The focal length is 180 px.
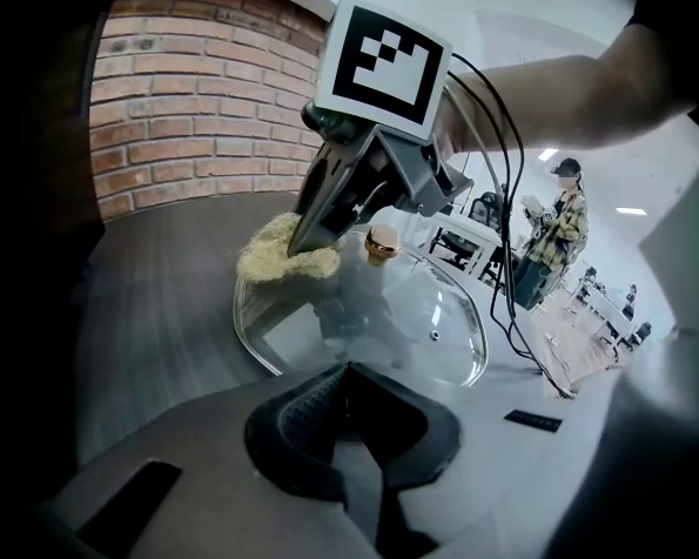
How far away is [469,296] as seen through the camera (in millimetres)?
247

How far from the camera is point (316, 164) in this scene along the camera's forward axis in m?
0.142

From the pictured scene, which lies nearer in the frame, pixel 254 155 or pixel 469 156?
pixel 254 155

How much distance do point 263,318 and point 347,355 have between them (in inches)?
3.18

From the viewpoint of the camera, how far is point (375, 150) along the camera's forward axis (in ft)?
0.301

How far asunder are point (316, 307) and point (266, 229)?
8.9 centimetres

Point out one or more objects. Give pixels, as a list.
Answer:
- person [559, 229]

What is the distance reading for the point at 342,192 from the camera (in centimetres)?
11.2

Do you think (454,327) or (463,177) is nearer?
(463,177)

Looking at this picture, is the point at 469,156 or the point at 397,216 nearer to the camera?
the point at 397,216

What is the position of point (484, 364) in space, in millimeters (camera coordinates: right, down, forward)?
(137, 87, 146)

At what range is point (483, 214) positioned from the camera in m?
1.770

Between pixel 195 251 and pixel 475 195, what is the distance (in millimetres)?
3430

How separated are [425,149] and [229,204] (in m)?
0.480

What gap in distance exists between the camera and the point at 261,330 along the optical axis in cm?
13.9

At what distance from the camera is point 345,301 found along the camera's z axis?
0.191 meters

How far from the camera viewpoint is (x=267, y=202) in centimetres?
45.0

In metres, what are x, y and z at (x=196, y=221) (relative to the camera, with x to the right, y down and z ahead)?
(-0.310, -0.117, 0.281)
